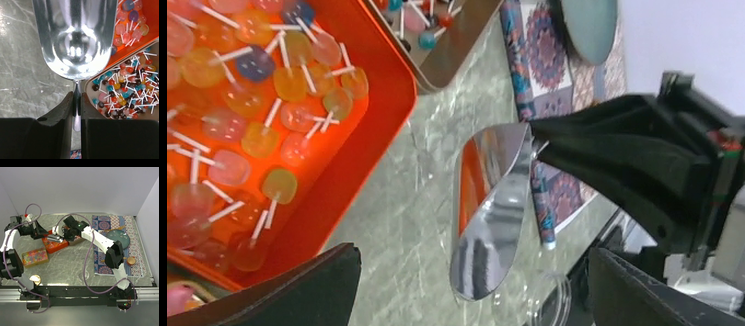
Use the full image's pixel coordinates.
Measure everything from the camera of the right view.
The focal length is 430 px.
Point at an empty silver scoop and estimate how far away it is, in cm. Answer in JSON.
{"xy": [492, 214], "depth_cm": 17.8}
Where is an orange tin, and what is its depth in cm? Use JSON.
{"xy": [238, 93], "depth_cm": 26.3}
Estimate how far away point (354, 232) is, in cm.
34.7
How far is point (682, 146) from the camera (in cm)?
21.6
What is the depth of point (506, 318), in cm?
53.8
